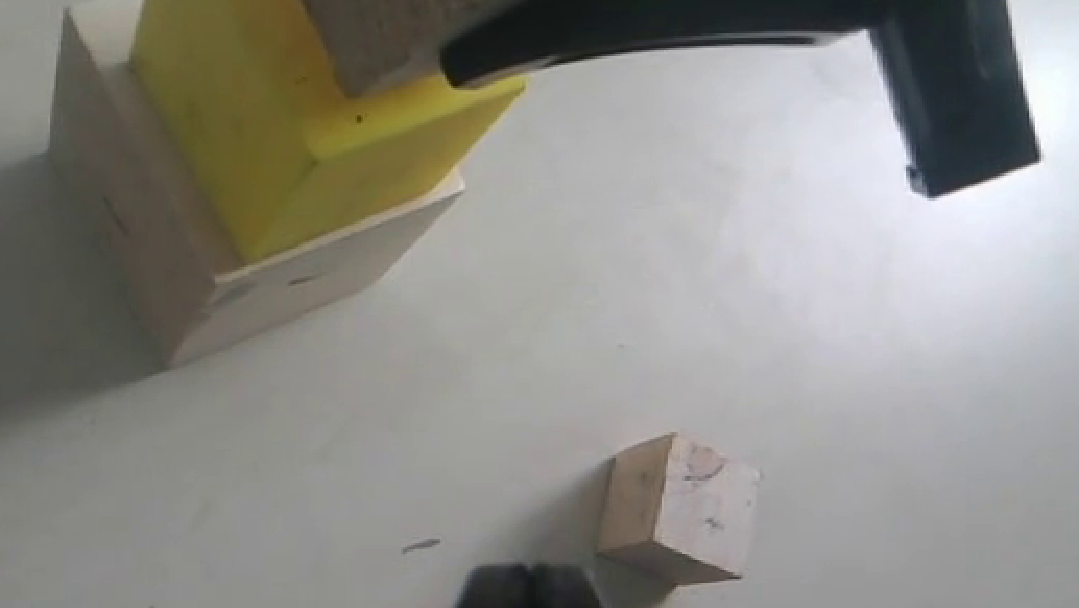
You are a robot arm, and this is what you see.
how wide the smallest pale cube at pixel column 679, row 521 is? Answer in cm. 5.2 cm wide.
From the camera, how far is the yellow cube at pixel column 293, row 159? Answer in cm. That's 21.7 cm.
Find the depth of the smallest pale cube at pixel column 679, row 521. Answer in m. 0.348 m.
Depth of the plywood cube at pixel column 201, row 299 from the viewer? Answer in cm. Looks like 26.8 cm.
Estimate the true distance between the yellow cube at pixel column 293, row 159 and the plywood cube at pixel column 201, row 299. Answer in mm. Around 68 mm, point to point.
